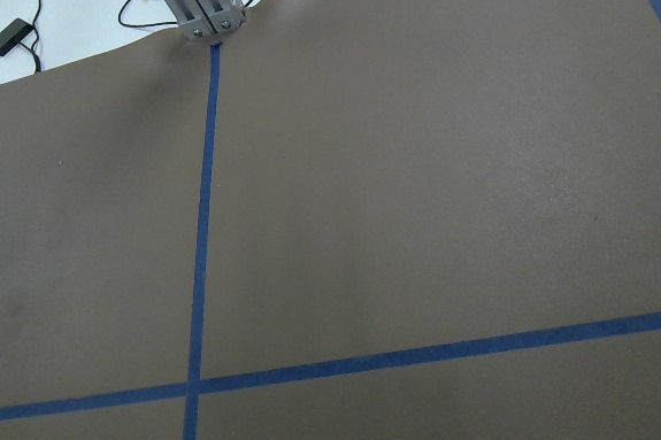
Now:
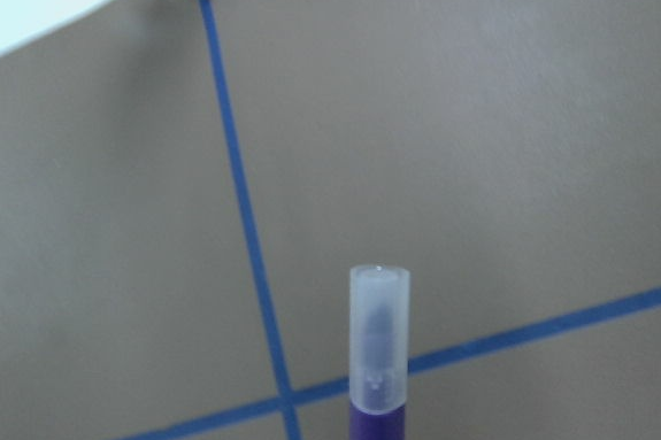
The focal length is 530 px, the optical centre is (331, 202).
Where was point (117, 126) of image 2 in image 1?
[118, 138]
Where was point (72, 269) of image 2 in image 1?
[46, 250]
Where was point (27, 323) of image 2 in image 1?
out of view
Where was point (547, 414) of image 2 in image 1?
[418, 431]
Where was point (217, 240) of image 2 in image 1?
[172, 241]
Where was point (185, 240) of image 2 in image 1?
[146, 238]
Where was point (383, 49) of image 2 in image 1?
[349, 103]
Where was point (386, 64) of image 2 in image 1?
[349, 115]
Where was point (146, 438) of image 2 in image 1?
[63, 405]
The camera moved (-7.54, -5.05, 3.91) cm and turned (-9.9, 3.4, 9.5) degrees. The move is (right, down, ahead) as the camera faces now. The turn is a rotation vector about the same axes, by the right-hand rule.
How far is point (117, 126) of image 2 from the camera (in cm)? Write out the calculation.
Same point in image 1: (118, 138)
Lens distortion: small
With the camera's turn undone = (118, 138) rotated by (9.9, -3.4, -9.5) degrees = (57, 81)
Shift in x = 57 - 117 = -60 px
Pixels from centre = 57 - 331 = -274 px
Depth = (focal length * move right - pixels from centre * move ahead) / shift = (530 * (-7.54) - (-274) * 3.91) / (-60) = (-3996.2 - (-1071.34)) / (-60) = -2924.86 / (-60) = 48.7 cm
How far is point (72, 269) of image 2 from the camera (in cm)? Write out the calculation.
Same point in image 1: (46, 250)
Lens distortion: small
With the camera's turn undone = (46, 250) rotated by (9.9, -3.4, -9.5) degrees = (11, 209)
Shift in x = 11 - 72 = -61 px
Pixels from centre = 11 - 331 = -320 px
Depth = (focal length * move right - pixels from centre * move ahead) / shift = (530 * (-7.54) - (-320) * 3.91) / (-61) = (-3996.2 - (-1251.2)) / (-61) = -2745 / (-61) = 45.0 cm
